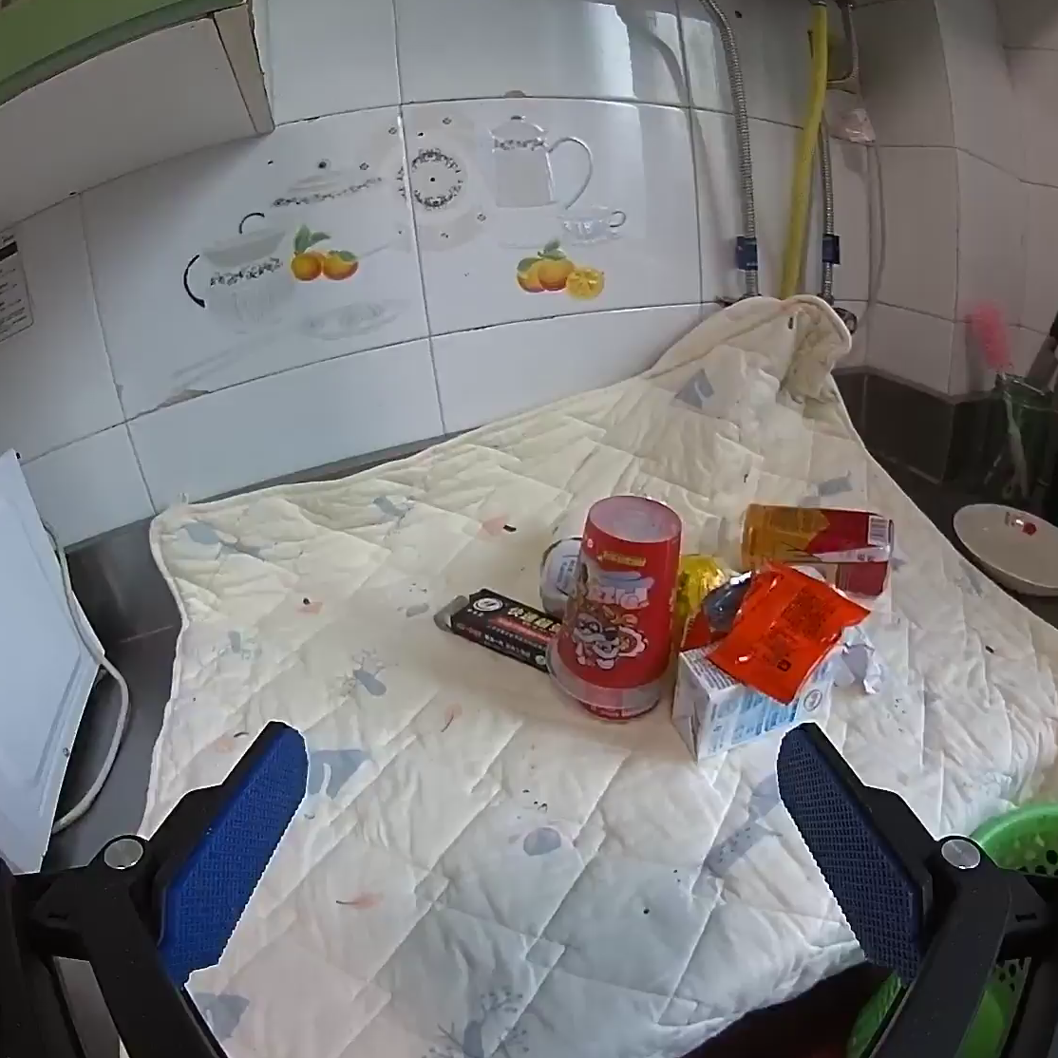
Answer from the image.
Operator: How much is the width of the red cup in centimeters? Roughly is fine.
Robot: The red cup: about 6cm.
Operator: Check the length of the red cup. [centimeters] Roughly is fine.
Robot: 14cm, roughly.
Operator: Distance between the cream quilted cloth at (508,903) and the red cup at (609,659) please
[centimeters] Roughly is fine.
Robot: It comes to 16cm.
